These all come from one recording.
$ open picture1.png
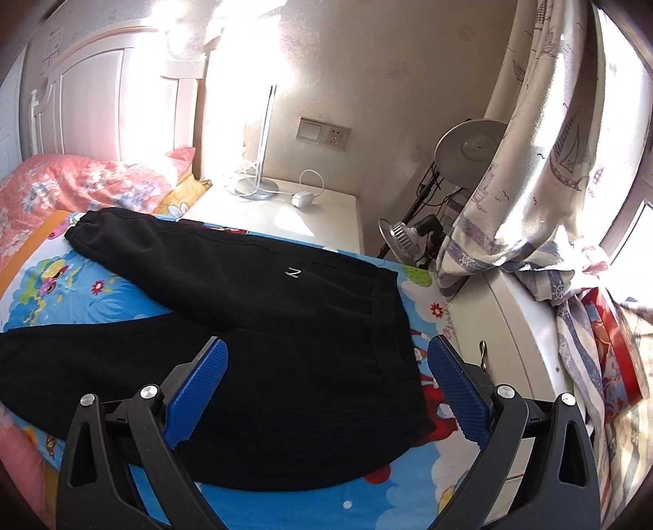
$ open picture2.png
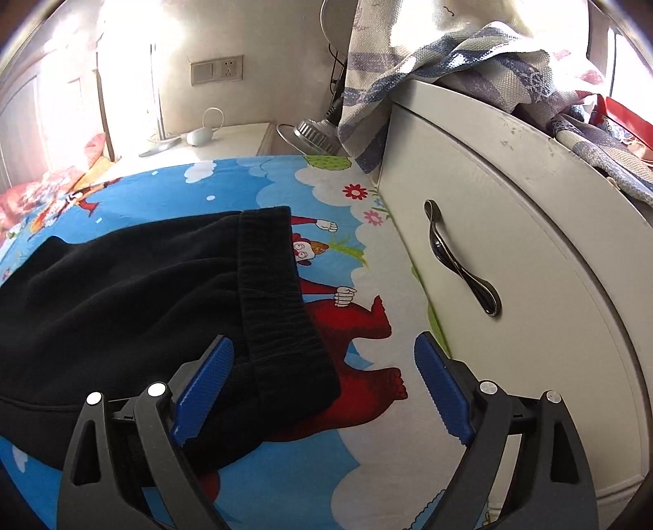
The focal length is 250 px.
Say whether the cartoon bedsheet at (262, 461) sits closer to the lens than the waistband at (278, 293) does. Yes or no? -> Yes.
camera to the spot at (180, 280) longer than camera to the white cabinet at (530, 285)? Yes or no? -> Yes.
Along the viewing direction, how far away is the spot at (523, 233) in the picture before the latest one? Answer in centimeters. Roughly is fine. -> 36 centimeters.
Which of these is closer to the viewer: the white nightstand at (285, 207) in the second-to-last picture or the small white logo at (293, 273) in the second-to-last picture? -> The small white logo.
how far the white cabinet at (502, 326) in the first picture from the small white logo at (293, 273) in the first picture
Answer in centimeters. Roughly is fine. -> 40 centimeters.
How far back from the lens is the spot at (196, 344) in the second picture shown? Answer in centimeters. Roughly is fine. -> 15 centimeters.
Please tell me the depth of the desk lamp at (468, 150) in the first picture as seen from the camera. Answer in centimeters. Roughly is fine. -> 58 centimeters.
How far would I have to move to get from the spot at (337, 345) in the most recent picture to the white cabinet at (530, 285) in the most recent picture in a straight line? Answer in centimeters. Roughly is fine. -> 14 centimeters.
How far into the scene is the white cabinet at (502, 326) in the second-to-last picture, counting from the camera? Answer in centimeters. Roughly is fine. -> 35 centimeters.
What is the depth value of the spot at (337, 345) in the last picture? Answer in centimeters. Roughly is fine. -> 19 centimeters.
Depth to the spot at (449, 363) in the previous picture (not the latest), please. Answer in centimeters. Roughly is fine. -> 9 centimeters.
